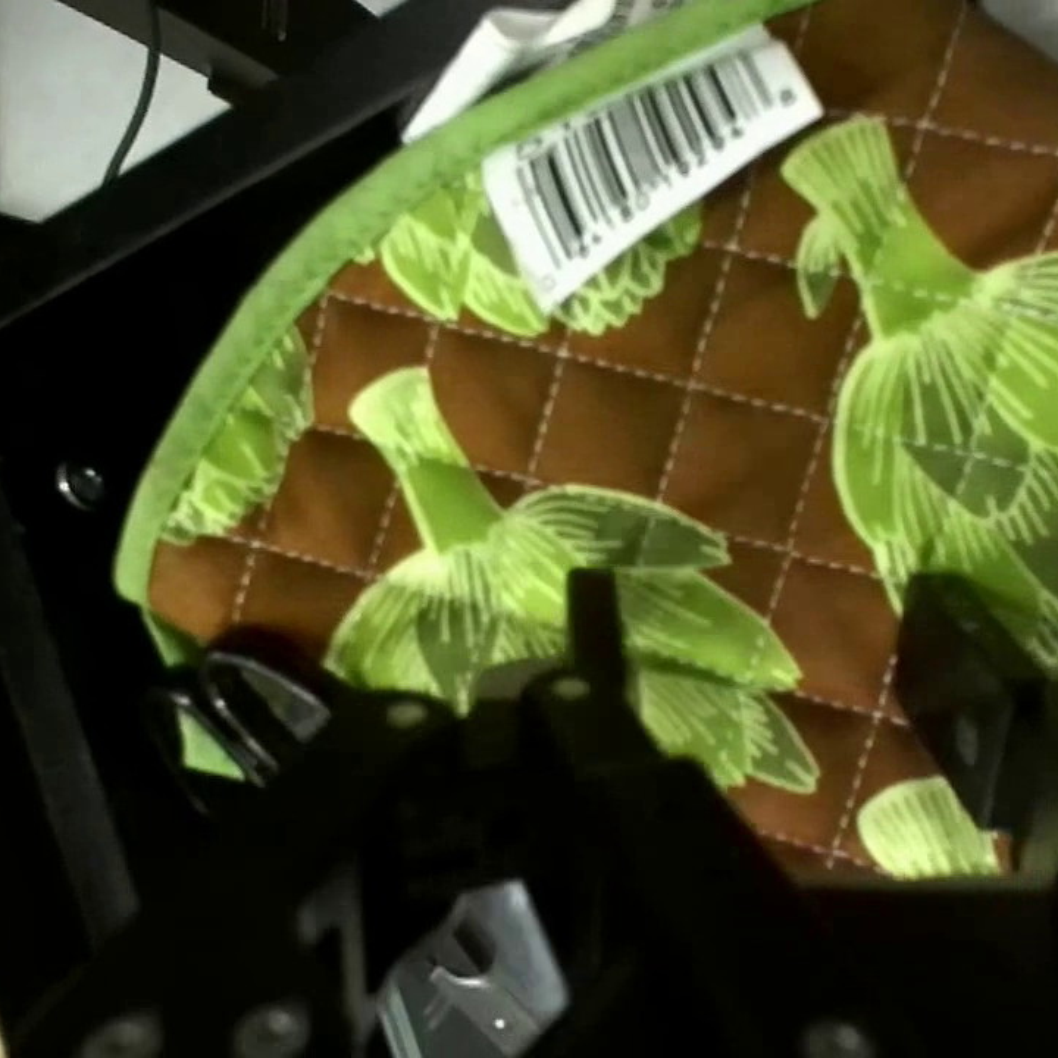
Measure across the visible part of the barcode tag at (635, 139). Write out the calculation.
Actual size ≈ 2.0 cm
Opposite edges: (609, 102), (685, 208)
Size in pixels = sqrt((685 - 609)^2 + (208 - 102)^2) = 130 px
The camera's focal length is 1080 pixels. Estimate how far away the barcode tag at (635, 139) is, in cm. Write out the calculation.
Depth = focal length * actual size / size in pixels = 1080 * 2.0 / 130 = 16.6 cm
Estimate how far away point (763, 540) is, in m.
0.169
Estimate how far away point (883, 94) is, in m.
0.153
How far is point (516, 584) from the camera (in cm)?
17.9
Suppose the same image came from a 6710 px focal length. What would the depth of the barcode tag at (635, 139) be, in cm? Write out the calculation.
Depth = focal length * actual size / size in pixels = 6710 * 2.0 / 130 = 103.2 cm
